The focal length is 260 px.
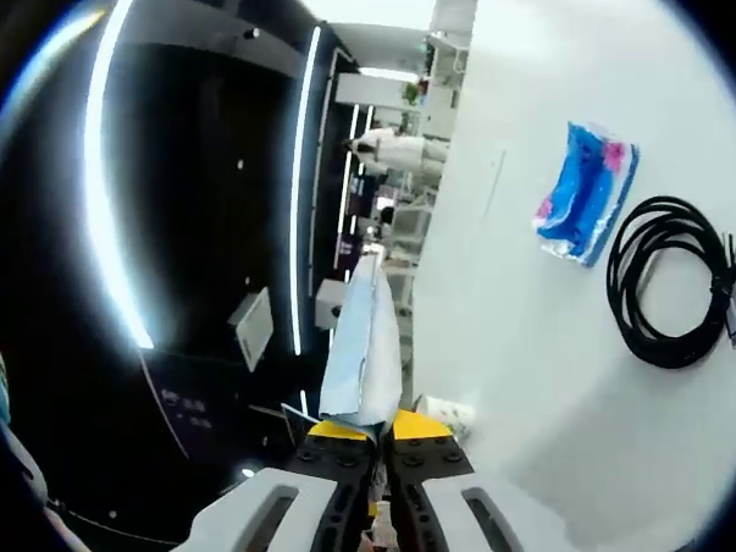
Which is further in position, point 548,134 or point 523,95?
point 523,95

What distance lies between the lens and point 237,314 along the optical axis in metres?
2.95

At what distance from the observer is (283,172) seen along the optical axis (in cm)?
357.7

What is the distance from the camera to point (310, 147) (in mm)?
4528

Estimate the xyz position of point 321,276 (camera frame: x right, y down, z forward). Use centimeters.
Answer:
(-101.8, 1.1, 562.5)

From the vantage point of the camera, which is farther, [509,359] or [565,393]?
[509,359]

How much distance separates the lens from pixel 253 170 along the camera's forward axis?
282.0cm

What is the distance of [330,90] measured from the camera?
14.872 feet

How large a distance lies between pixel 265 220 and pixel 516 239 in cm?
353.0

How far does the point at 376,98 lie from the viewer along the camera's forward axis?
4750 millimetres

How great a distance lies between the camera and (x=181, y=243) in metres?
1.91

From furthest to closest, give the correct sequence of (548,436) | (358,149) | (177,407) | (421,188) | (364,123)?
(364,123)
(421,188)
(358,149)
(177,407)
(548,436)

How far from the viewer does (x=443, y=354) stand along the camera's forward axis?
584 millimetres

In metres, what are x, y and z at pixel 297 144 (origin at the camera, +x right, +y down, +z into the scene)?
(-1.155, -2.137, 3.704)

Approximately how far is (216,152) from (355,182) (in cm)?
189.3

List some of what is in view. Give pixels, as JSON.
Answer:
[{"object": "packet", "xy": [366, 349]}]

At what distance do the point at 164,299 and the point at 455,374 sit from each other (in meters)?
2.37

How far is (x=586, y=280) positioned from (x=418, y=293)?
3.142 ft
